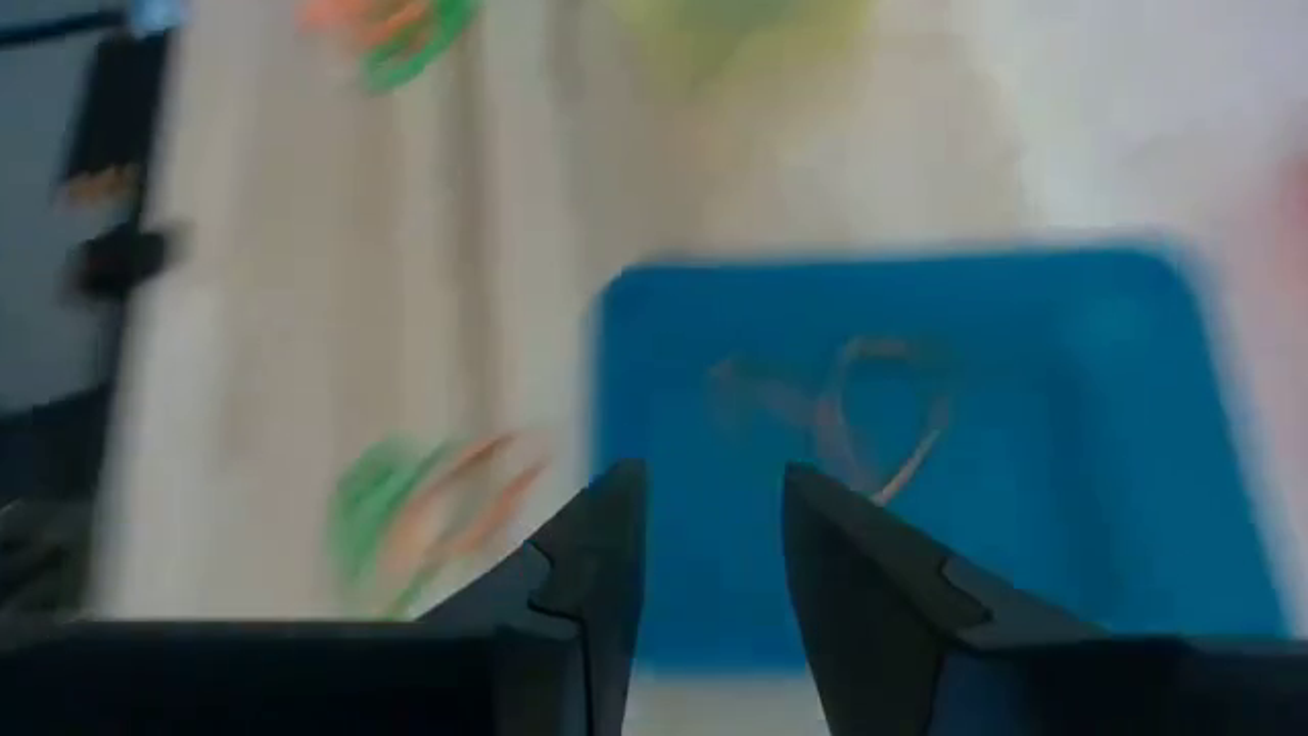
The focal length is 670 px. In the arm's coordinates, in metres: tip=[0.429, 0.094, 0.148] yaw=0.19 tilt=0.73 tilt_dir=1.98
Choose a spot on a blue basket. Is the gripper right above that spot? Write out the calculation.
Blue basket: at (1078, 487)
Spot straight below the gripper: (763, 556)
Error right in the image ≈ 0.114 m
Error up in the image ≈ 0.023 m
Image right, in the arm's axes = (cos(yaw), sin(yaw)) = (cos(0.19), sin(0.19)) = (0.982, 0.189)
Image up, in the arm's axes = (-sin(yaw), cos(yaw)) = (-0.189, 0.982)
Move = error right × image right + error up × image up = 0.114 × (0.982, 0.189) + 0.023 × (-0.189, 0.982) = (0.108, 0.044) m
Goal = tip + move = (0.429, 0.094) + (0.108, 0.044) = (0.537, 0.138) m
Length of the move = √(0.108² + 0.044²) = 0.117 m
Lined up (within 0.02 m)? 0.117 ≥ 0.02, so no
